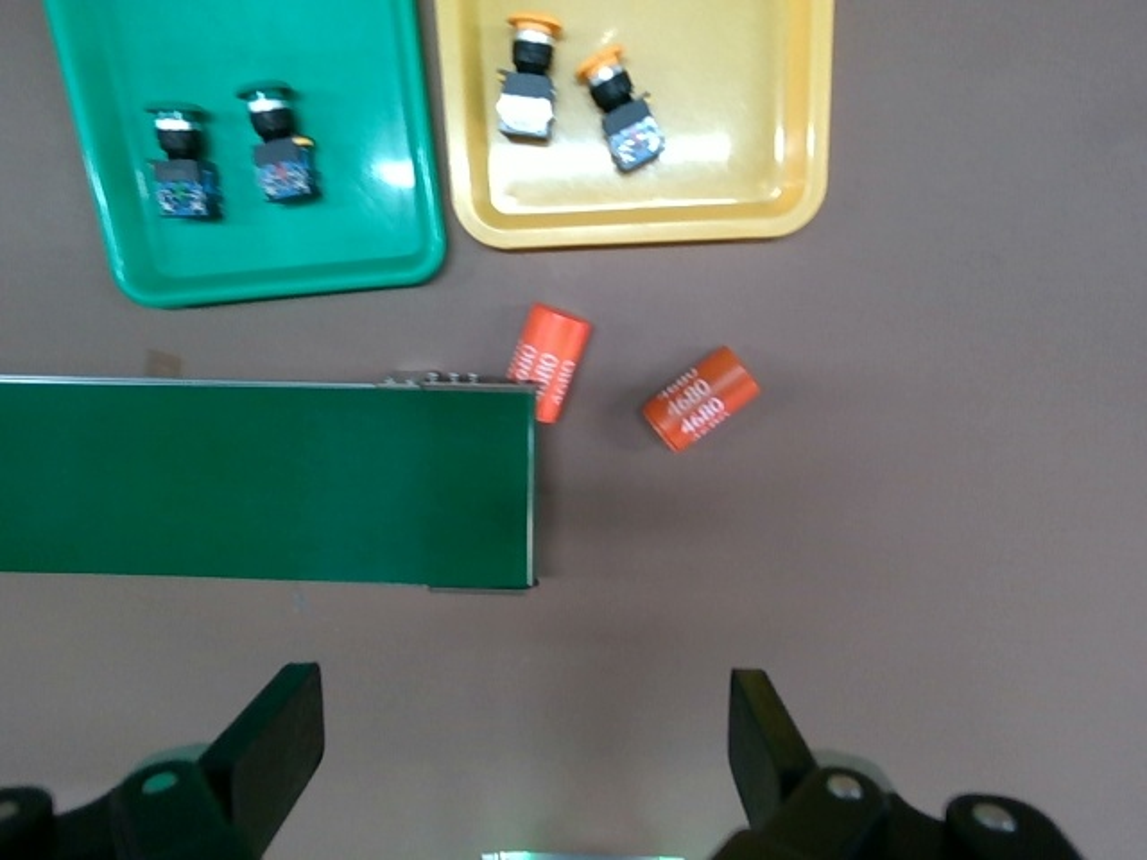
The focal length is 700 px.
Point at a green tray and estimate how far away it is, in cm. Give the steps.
Location: (348, 54)
Opposite edges: (85, 156), (429, 123)
Apparent span = √((429 − 85)² + (156 − 123)²) = 346 px
True span ≈ 25.2 cm
Depth = focal length × true span ÷ apparent span = 700 × 25.2 ÷ 346 = 51.0 cm
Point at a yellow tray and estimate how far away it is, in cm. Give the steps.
Location: (735, 72)
Opposite edges: (447, 124), (828, 124)
Apparent span = 828 − 447 = 381 px
True span ≈ 26.7 cm
Depth = focal length × true span ÷ apparent span = 700 × 26.7 ÷ 381 = 49.1 cm
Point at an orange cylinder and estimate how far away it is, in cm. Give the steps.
Location: (714, 389)
Opposite edges: (656, 433), (744, 367)
Apparent span = √((744 − 656)² + (433 − 367)²) = 110 px
True span ≈ 8.1 cm
Depth = focal length × true span ÷ apparent span = 700 × 8.1 ÷ 110 = 51.5 cm
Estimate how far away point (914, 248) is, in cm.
51.9
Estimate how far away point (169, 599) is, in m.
0.605
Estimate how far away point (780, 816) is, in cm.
10.0
